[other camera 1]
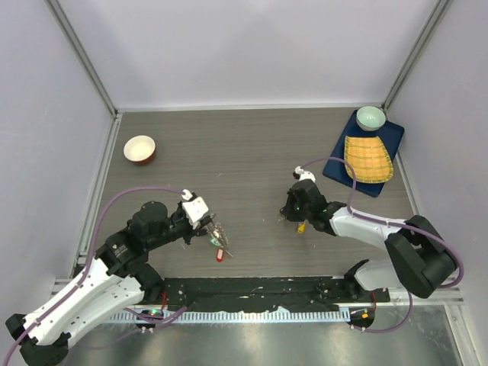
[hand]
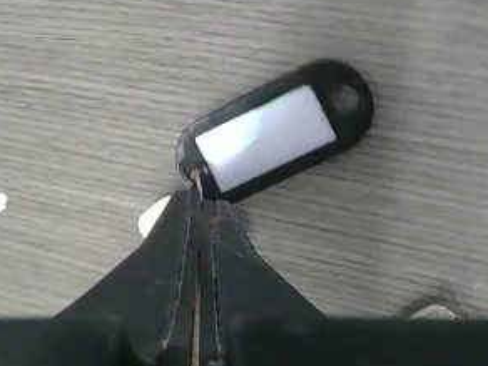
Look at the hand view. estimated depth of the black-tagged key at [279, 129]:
0.150 m
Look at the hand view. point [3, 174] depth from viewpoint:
0.183 m
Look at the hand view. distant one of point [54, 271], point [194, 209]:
point [54, 271]
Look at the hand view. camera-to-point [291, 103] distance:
0.149 m
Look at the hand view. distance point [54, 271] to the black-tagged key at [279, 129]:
0.081 m
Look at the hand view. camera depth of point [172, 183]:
0.169 m
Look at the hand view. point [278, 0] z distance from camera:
0.150 m
